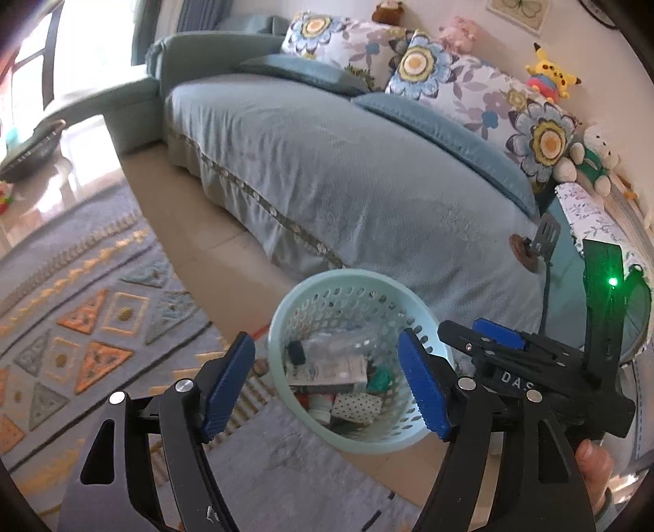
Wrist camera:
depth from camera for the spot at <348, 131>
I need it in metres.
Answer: 0.525
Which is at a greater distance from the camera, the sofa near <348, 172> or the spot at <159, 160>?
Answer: spot at <159, 160>
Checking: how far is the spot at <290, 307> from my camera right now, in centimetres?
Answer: 31.8
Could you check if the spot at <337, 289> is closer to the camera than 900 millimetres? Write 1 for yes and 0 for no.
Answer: 1
